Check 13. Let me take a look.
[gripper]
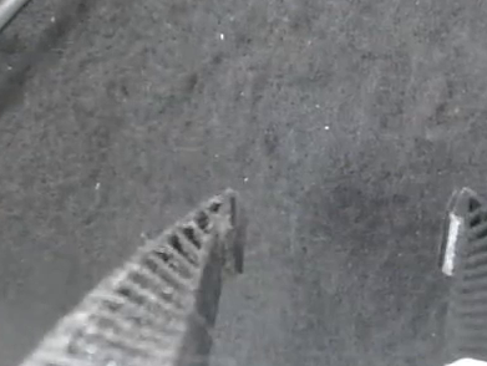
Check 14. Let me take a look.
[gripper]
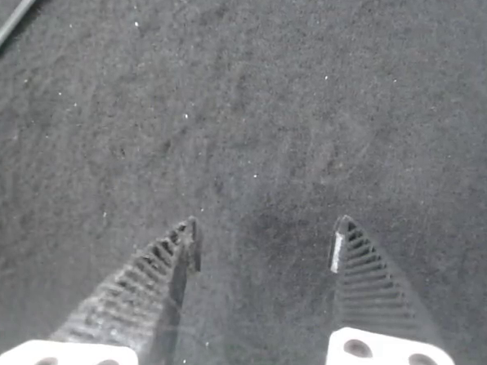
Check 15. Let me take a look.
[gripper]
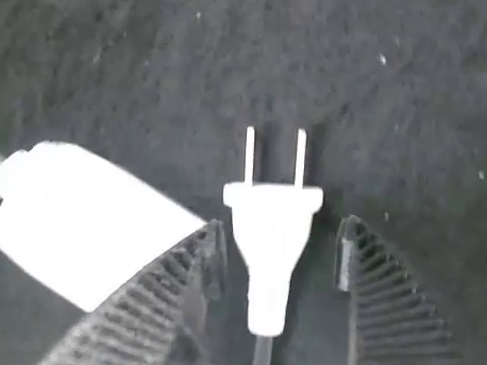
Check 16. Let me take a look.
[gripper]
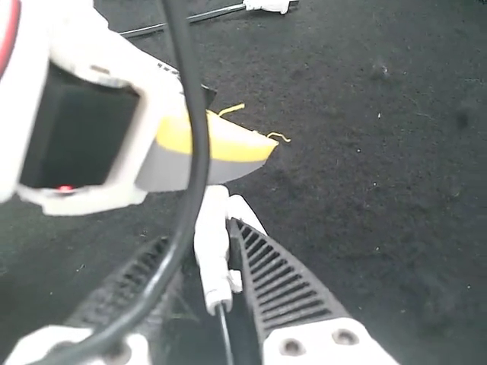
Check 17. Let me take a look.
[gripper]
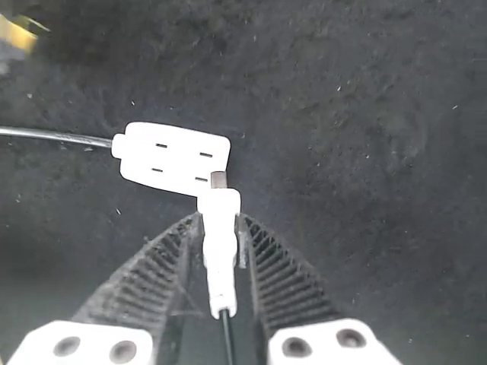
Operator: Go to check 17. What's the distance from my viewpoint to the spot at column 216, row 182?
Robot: Its depth is about 13.8 centimetres.
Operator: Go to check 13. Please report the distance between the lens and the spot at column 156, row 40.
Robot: Somewhere near 15.6 centimetres.
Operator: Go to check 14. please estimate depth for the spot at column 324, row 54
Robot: 14.9 centimetres.
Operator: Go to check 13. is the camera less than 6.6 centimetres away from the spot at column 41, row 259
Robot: no
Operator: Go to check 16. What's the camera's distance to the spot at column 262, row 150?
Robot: Looks like 12.8 centimetres.
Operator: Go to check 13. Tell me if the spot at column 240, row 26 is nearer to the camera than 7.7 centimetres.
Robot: no
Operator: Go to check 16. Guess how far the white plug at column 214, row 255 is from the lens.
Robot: Close to 11.8 centimetres.
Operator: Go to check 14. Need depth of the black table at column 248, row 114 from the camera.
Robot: That's 15.1 centimetres.
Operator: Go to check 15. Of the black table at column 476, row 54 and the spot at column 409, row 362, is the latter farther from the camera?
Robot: no
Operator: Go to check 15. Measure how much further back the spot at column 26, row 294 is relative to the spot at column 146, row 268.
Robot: Estimated 3.8 centimetres.
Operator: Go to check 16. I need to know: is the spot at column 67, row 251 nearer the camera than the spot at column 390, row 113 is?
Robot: yes
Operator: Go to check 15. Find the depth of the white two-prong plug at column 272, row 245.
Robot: Its depth is about 11.7 centimetres.
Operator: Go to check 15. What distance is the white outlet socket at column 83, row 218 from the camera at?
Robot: Somewhere near 12.9 centimetres.
